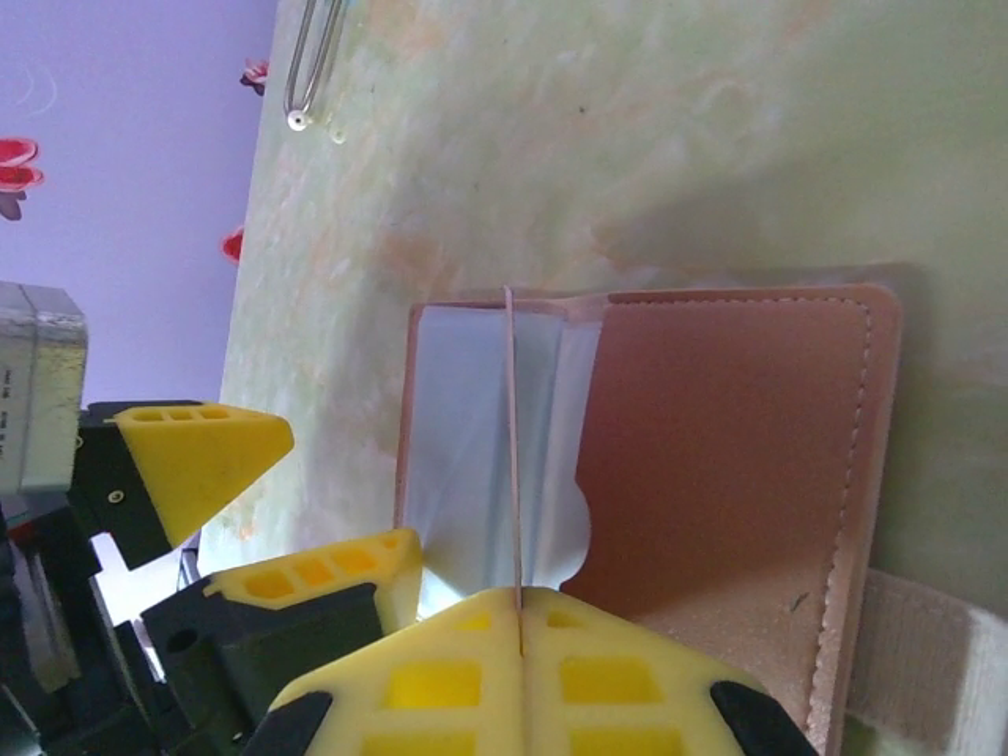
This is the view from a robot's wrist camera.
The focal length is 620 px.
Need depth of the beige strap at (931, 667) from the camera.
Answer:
8.2 cm
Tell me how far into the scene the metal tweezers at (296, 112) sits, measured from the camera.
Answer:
37.6 cm
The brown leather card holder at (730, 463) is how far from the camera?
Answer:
10.4 cm
